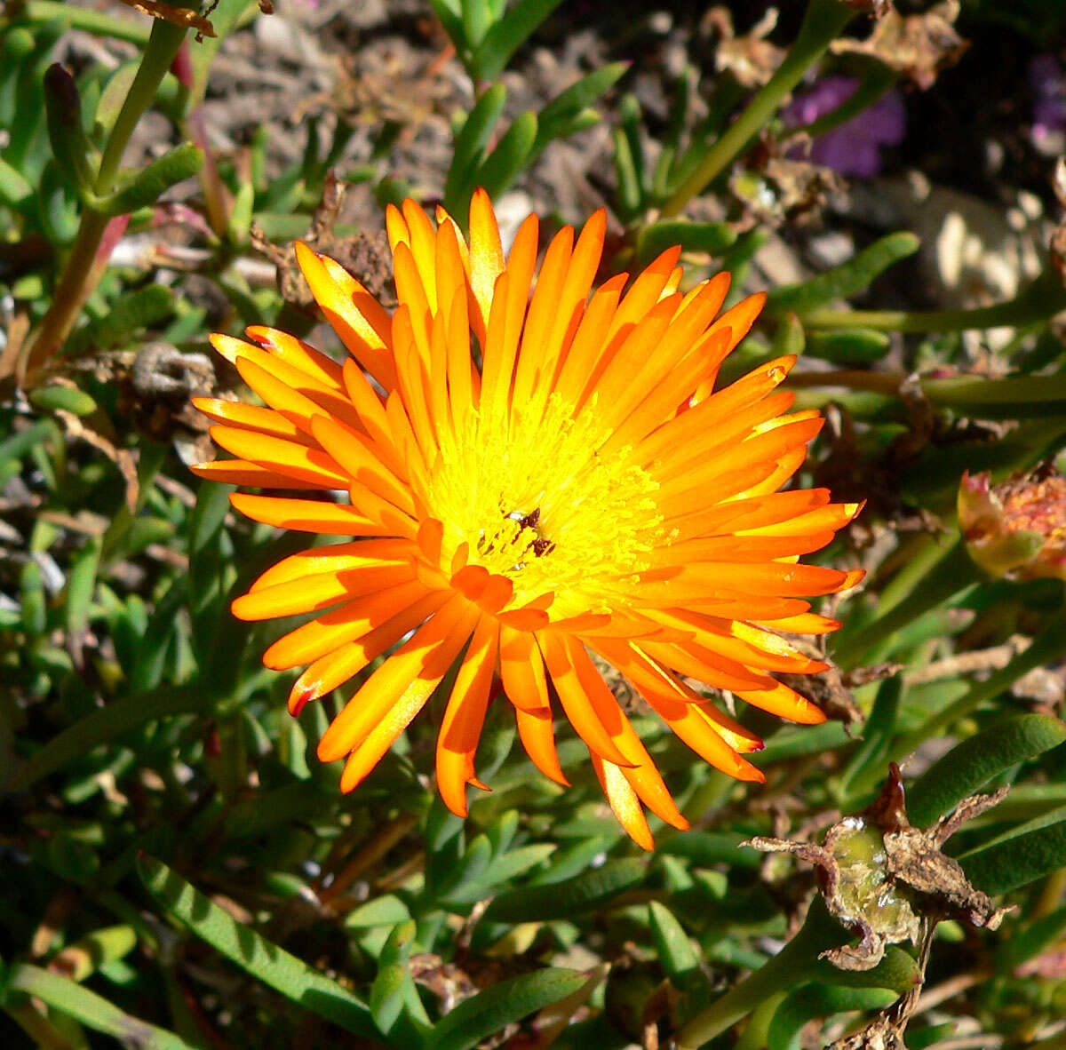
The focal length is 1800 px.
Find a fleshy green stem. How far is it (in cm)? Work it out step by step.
Position in the image: (103, 186)
Edges: (30, 384), (167, 22)
Size in pixels = √((167 - 30)² + (384 - 22)²) = 387 px
True size ≈ 3.4 cm
Depth = focal length × true size / size in pixels = 1800 × 3.4 / 387 = 15.8 cm
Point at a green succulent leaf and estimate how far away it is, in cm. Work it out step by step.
Position in the image: (252, 950)
Edges: (138, 869), (374, 1033)
Size in pixels = √((374 - 138)² + (1033 - 869)²) = 287 px
True size ≈ 2.3 cm
Depth = focal length × true size / size in pixels = 1800 × 2.3 / 287 = 14.4 cm
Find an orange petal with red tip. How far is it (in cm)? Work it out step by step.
Position in the image: (465, 718)
Edges: (448, 807), (486, 617)
Size in pixels = √((486 - 448)² + (807 - 617)²) = 194 px
True size ≈ 1.4 cm
Depth = focal length × true size / size in pixels = 1800 × 1.4 / 194 = 13.0 cm
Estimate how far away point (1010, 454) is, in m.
0.17
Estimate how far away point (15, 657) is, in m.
0.18
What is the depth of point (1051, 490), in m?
0.16
